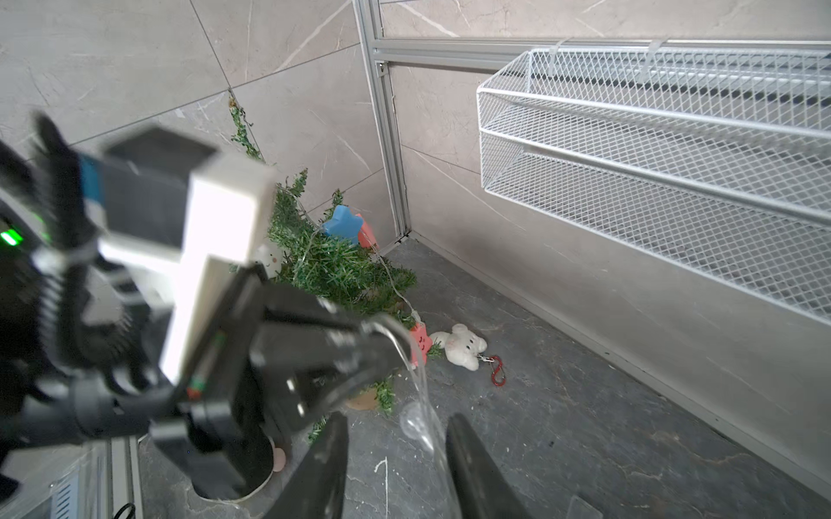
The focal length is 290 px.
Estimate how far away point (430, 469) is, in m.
0.434
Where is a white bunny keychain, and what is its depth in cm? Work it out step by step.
Location: (463, 346)
Endpoints: (447, 360), (476, 334)
Size in pixels = √((476 − 447)² + (360 − 334)²) = 39 px
True size ≈ 7.0 cm
Depth = focal length × true size / size in pixels = 290 × 7.0 / 39 = 52.1 cm
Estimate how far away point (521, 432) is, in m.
0.447
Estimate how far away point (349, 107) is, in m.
0.612
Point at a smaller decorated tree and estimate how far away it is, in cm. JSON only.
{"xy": [328, 265], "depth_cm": 32.5}
